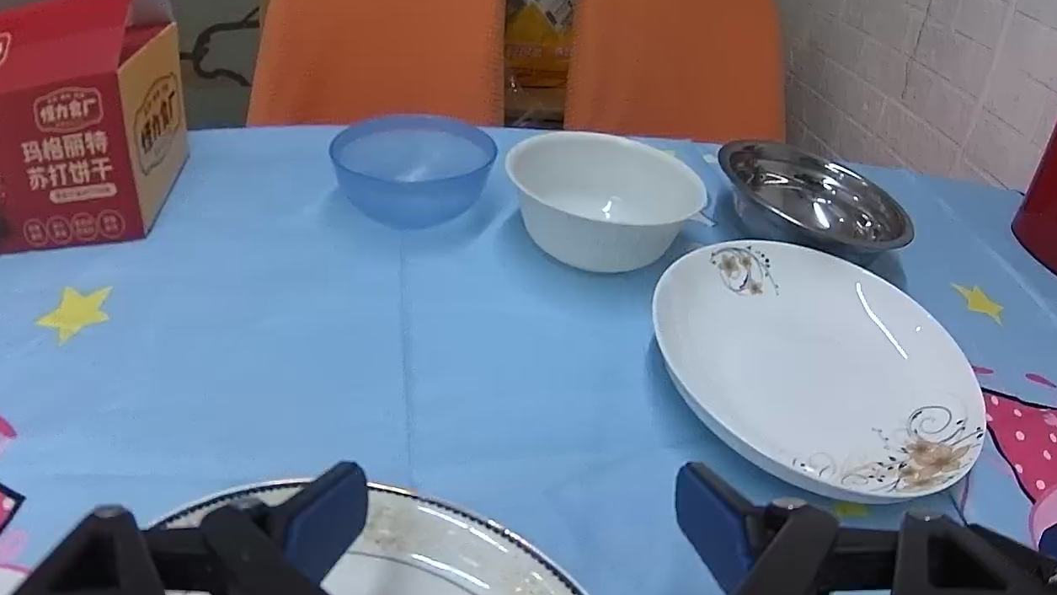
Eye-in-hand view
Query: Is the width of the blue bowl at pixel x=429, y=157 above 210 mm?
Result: no
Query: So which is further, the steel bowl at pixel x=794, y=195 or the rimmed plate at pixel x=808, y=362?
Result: the steel bowl
